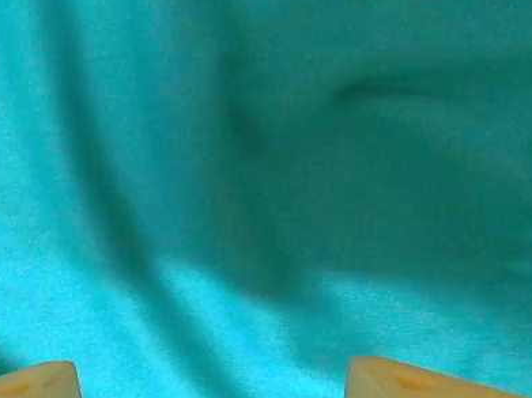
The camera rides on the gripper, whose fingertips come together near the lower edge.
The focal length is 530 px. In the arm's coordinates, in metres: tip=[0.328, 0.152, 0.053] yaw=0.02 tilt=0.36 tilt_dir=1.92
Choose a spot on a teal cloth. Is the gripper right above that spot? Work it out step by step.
Teal cloth: at (210, 128)
Spot straight below the gripper: (230, 308)
Error right in the picture ≈ -0.004 m
Error up in the picture ≈ 0.044 m
Picture right, in the arm's axes = (cos(yaw), sin(yaw)) = (cos(0.02), sin(0.02)) = (1.000, 0.020)
Picture up, in the arm's axes = (-sin(yaw), cos(yaw)) = (-0.020, 1.000)
Move = error right × picture right + error up × picture up = -0.004 × (1.000, 0.020) + 0.044 × (-0.020, 1.000) = (-0.005, 0.044) m
Target = tip + move = (0.328, 0.152) + (-0.005, 0.044) = (0.323, 0.196) m
Distance to move = √((-0.005)² + 0.044²) = 0.044 m
Lined up (within 0.02 m)? 0.044 ≥ 0.02, so no
